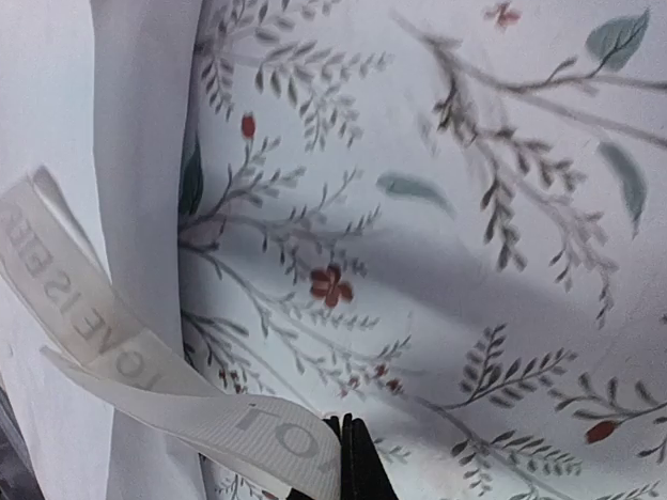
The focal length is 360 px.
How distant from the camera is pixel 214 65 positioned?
126mm

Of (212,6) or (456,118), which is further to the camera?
(212,6)

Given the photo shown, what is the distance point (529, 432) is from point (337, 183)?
0.100 m

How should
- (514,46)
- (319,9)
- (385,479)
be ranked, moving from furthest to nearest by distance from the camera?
1. (319,9)
2. (514,46)
3. (385,479)

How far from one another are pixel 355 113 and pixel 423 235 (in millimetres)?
43

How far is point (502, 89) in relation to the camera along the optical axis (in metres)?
0.090

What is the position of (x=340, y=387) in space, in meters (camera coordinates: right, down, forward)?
(0.002, 0.046, 0.116)

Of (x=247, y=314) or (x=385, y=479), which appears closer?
(x=385, y=479)

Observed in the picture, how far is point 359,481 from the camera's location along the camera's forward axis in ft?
0.208

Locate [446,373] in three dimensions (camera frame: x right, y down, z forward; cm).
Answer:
(3.4, 3.7, 10.3)

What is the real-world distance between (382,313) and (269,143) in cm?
6.7

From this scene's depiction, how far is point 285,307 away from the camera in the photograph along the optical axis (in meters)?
0.121

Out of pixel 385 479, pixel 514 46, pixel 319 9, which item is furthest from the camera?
pixel 319 9

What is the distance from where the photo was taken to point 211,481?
14.4 centimetres

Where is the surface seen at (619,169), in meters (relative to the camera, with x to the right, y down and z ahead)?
(0.081, -0.023, 0.080)

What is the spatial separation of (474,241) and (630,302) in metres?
0.052

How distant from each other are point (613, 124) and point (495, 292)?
0.061m

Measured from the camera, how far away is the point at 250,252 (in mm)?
124

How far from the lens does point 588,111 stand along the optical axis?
8.1 centimetres

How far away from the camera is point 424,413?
0.106 metres

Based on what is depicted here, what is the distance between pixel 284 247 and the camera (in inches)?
4.69

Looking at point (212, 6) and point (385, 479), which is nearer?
point (385, 479)

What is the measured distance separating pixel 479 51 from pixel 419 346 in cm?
9.1
